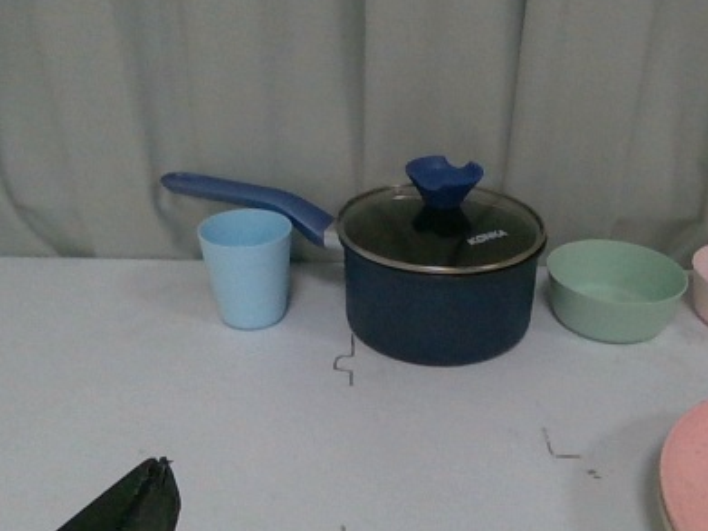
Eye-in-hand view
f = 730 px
| range offset the spot at (498, 183) behind the spot at (455, 294) | 119 millimeters. |
| camera depth of the spot at (381, 251) | 547 millimeters. |
| the spot at (538, 345) distance from viewpoint | 597 millimeters. |
| the spot at (216, 406) depth from viewpoint | 530 millimeters. |
| spatial distance the spot at (538, 345) to the spot at (424, 368) | 104 millimeters. |
| measured depth of the spot at (424, 368) | 569 millimeters. |
| depth of the spot at (361, 296) | 575 millimeters. |
